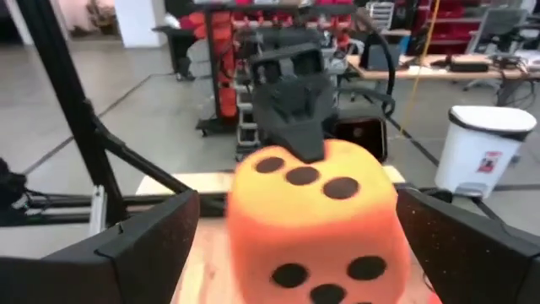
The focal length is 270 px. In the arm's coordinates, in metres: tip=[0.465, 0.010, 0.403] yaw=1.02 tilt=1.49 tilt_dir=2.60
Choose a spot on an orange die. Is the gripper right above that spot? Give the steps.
Orange die: pixel (319, 246)
Going straight down, the gripper lands at: (296, 240)
Error right in the image: about 0.010 m
Error up in the image: about 0.000 m
Image right, in the arm's axes = (cos(yaw), sin(yaw)) = (cos(1.02), sin(1.02)) = (0.523, 0.852)
Image up, in the arm's axes = (-sin(yaw), cos(yaw)) = (-0.852, 0.523)
Move = error right * image right + error up * image up = 0.010 * (0.523, 0.852) + 0.000 * (-0.852, 0.523) = (0.005, 0.009) m
Target = tip + move = (0.465, 0.010) + (0.005, 0.009) = (0.470, 0.019) m
Distance to move = sqrt(0.005^2 + 0.009^2) = 0.010 m
Lined up (within 0.02 m)? 0.010 < 0.02, so yes
